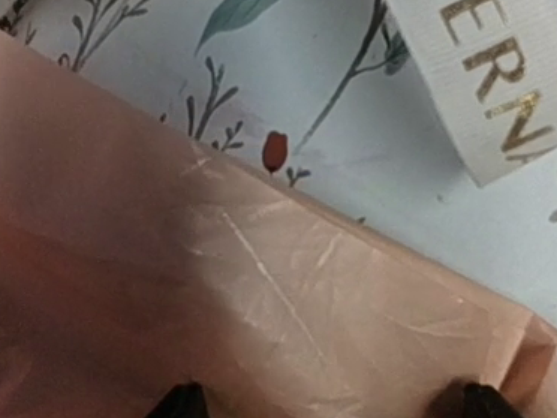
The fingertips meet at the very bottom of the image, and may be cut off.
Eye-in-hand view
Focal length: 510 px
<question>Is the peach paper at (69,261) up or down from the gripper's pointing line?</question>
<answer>up</answer>
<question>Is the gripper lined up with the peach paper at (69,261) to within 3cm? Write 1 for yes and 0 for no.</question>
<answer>0</answer>
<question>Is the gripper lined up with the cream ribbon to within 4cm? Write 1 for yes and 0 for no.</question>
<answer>0</answer>
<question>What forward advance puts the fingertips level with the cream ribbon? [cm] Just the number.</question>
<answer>1.5</answer>
